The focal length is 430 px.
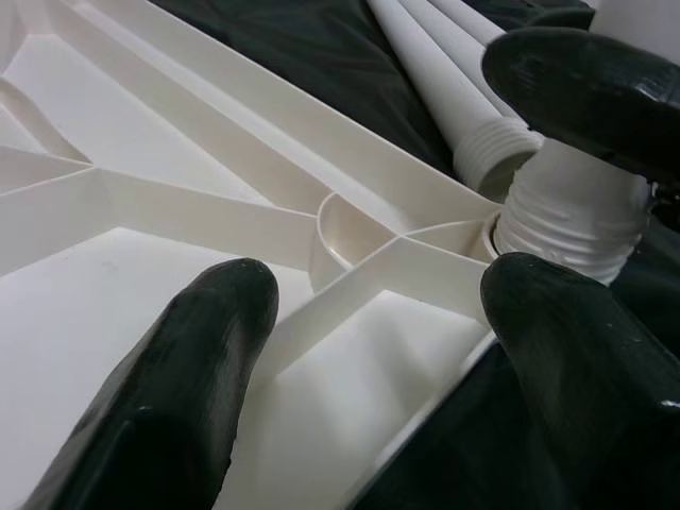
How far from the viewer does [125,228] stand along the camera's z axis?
194 mm

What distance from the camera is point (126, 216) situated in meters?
0.19

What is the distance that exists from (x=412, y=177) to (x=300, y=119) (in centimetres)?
8.4

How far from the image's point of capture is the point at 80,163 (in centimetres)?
18.2

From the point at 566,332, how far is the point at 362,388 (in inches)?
3.86

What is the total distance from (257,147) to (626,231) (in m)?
0.17

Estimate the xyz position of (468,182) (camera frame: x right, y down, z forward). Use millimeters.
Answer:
(67, -40, 244)

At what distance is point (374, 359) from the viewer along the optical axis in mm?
163

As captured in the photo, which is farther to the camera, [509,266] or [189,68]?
[189,68]

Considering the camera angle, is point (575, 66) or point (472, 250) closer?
point (575, 66)

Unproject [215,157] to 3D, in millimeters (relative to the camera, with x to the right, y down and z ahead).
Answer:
(-75, -54, 245)

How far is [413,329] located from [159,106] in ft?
0.70

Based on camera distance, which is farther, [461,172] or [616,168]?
[461,172]

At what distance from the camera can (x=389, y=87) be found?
0.35 meters

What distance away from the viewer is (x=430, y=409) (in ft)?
0.50

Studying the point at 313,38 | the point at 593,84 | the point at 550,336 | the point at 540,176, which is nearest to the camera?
the point at 550,336

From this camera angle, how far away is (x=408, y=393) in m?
0.15

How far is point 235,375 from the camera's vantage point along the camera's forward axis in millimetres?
73

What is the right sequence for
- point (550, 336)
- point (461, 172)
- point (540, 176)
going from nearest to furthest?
point (550, 336), point (540, 176), point (461, 172)

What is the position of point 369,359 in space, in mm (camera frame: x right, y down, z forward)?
(8, 40, 163)

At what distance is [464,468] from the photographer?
158 mm

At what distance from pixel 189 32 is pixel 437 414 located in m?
0.30

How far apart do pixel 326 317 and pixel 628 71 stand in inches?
4.63
